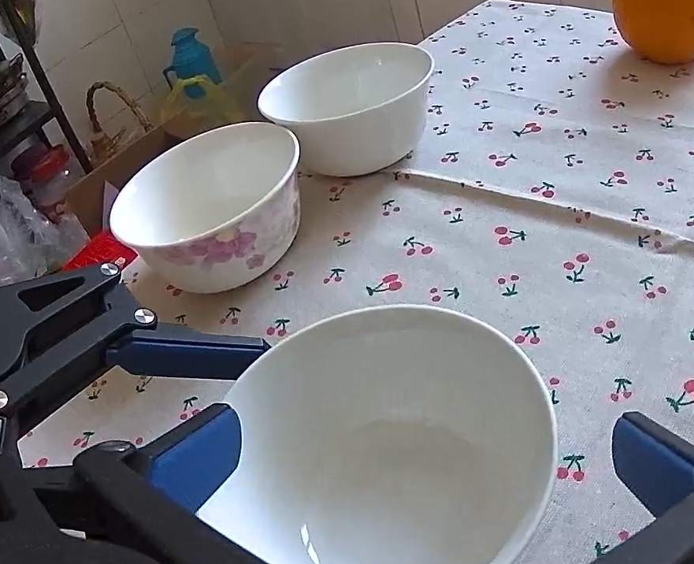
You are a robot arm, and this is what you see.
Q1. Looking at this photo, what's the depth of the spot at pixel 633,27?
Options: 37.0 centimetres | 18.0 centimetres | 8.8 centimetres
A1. 37.0 centimetres

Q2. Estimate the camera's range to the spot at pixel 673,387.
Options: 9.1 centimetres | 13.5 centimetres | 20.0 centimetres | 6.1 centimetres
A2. 20.0 centimetres

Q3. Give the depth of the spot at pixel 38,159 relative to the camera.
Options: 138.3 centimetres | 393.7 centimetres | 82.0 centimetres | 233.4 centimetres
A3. 138.3 centimetres

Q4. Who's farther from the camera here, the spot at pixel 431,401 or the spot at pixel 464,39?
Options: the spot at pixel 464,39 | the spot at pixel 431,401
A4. the spot at pixel 464,39

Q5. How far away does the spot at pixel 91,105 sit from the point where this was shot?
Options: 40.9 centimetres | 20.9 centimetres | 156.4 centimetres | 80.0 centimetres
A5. 156.4 centimetres

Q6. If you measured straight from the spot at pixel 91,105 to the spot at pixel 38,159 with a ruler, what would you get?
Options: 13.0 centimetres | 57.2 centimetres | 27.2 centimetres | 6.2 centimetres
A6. 27.2 centimetres

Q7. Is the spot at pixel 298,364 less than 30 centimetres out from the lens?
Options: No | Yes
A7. Yes

